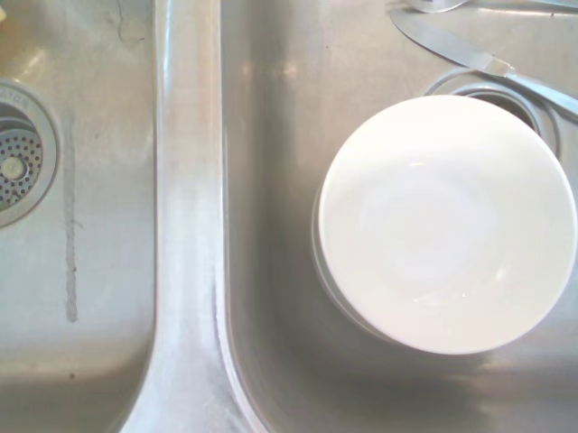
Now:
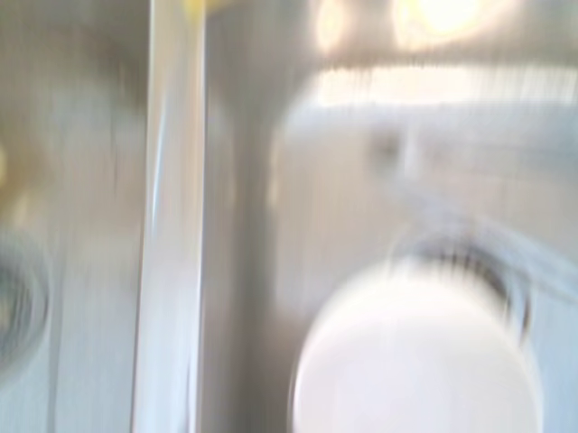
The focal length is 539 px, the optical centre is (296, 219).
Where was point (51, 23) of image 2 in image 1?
out of view
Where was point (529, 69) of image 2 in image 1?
out of view
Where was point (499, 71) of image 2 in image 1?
out of view
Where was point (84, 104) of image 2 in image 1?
out of view
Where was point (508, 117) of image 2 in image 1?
out of view
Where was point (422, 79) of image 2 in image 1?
out of view
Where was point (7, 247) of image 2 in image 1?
[12, 95]
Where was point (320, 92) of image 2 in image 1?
out of view
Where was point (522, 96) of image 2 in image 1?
out of view
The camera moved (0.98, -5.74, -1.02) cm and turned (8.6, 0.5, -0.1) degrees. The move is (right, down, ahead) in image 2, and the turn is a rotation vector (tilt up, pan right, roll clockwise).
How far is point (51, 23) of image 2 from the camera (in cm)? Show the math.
In image 1: out of view, so can't triangulate
Depth ~ 49.3 cm
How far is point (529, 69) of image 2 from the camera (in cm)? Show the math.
In image 1: out of view, so can't triangulate
Depth ~ 49.6 cm
